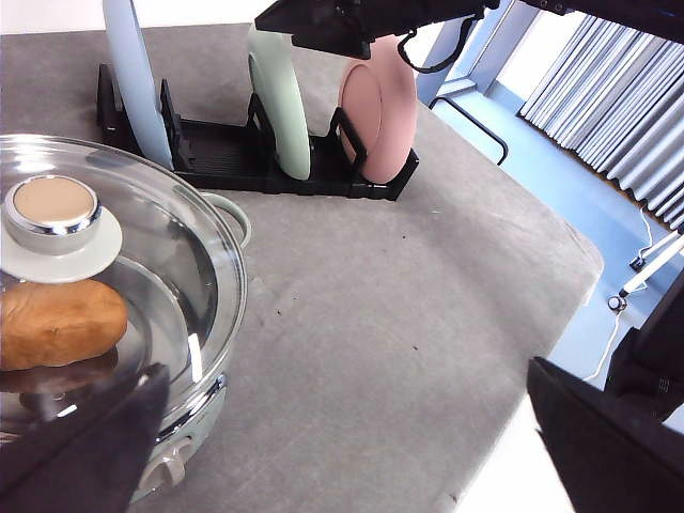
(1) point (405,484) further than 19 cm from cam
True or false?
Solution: true
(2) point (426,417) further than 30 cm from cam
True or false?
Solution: true
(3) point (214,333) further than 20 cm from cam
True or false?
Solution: true
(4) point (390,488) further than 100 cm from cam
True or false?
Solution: false
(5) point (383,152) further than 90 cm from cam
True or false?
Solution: false
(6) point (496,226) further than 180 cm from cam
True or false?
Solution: false
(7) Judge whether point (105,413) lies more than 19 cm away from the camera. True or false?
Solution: false
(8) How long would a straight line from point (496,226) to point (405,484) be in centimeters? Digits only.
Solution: 49.9
